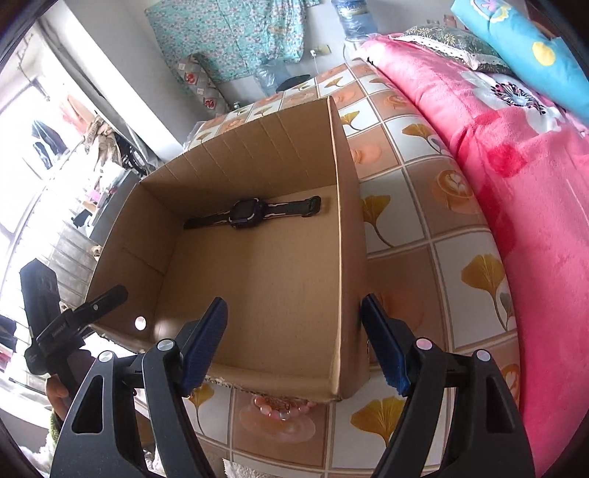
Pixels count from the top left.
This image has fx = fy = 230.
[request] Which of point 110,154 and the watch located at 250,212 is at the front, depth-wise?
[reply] The watch located at 250,212.
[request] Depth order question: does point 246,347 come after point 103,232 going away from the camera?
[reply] No.
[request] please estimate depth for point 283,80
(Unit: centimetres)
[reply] 146.4 cm.
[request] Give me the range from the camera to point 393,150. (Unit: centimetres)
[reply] 24.5 cm.
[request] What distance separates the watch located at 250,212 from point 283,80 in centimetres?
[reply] 173.2 cm.
